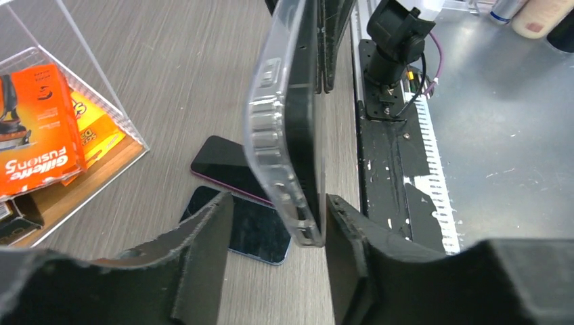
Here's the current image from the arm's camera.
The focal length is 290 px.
Need depth of the surface at (508, 13) from the camera. (in millimetres) No need to be exact. Answer in JSON. -> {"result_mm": 643}
Check the photo: how much farther is the surface at (128, 30) than the surface at (126, 246)? (in millimetres) No need to be exact. Answer in JSON. -> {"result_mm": 193}
Can you tell how far the surface at (139, 219) is from the camera? (in millimetres) No need to be exact. Answer in JSON. -> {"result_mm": 388}
